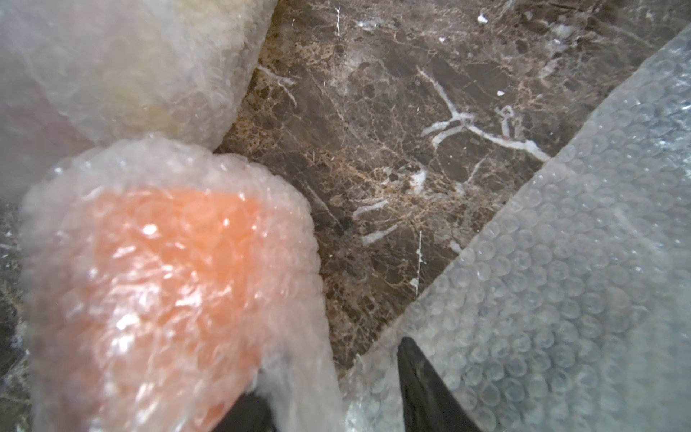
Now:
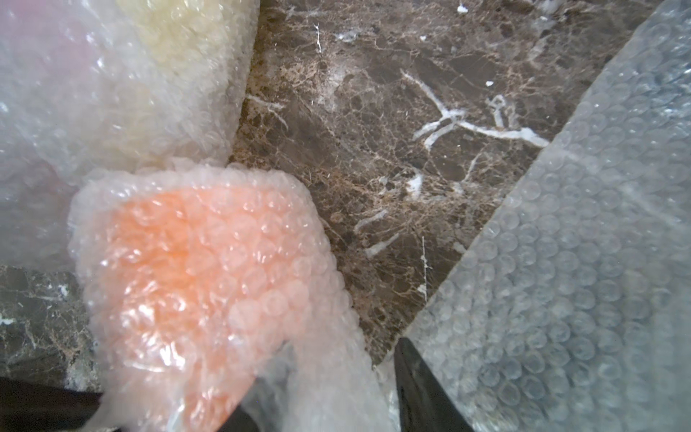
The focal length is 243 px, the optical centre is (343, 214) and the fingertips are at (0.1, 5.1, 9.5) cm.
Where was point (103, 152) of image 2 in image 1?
[104, 83]
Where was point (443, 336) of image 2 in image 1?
[432, 331]
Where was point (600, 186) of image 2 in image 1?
[595, 203]
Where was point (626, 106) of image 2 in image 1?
[625, 132]
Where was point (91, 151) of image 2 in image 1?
[91, 79]
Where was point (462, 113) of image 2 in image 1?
[471, 117]
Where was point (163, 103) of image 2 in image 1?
[175, 48]
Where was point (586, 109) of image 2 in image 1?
[591, 128]
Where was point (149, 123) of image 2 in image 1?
[158, 64]
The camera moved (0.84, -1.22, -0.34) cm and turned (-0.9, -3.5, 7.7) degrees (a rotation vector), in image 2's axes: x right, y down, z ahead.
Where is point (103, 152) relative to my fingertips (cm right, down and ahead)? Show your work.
In image 1: (104, 83)
Lens distortion: small, but non-square pixels can throw off triangulation
Depth by eye ≈ 10.5 cm
Right of the camera ≈ -10.5 cm
Down from the camera ≈ -2.5 cm
Offset = (right, down, depth) - fingertips = (-10.5, -2.5, 10.5) - (0.1, 5.1, 9.5) = (-10.6, -7.6, 1.0) cm
Between the fingers? no
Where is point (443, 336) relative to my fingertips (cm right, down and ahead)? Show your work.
In image 1: (432, 331)
Lens distortion: small
With the camera's turn undone = (432, 331) rotated by (0.9, 3.5, -7.7) degrees = (464, 315)
Disparity in x = 464 - 443 = 21 px
Pixels from centre = 464 - 343 = 121 px
Depth = (focal length · move right - pixels from centre · move ahead) / disparity = (243 · 0.84 - 121 · (-0.34)) / 21 = (204.12 - (-41.14)) / 21 = 245.26 / 21 = 11.7 cm
Right of the camera ≈ 4.8 cm
Down from the camera ≈ 5.5 cm
Offset = (right, down, depth) - fingertips = (4.8, 5.5, 11.7) - (0.1, 5.1, 9.5) = (4.7, 0.4, 2.2) cm
Between the fingers? no
